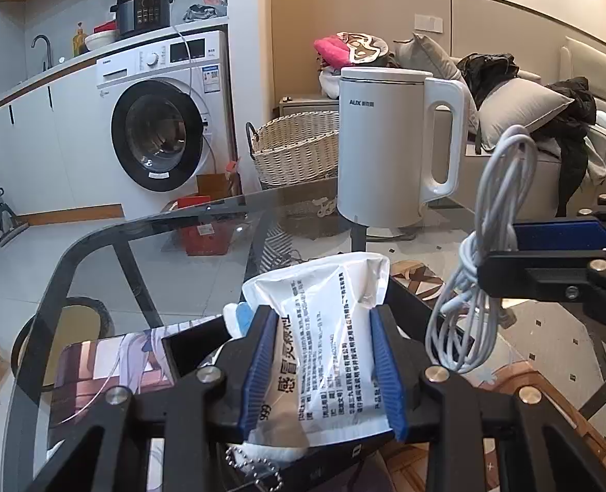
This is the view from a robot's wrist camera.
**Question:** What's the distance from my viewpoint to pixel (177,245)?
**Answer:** 48.2 centimetres

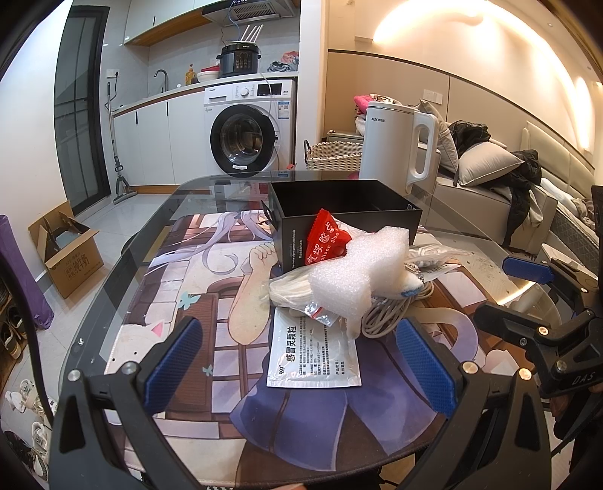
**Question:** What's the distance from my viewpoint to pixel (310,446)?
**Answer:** 11.4 centimetres

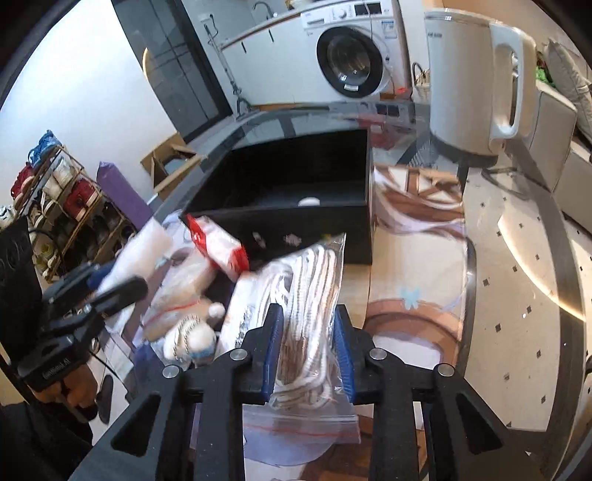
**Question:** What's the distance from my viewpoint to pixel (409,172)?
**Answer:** 25.1 centimetres

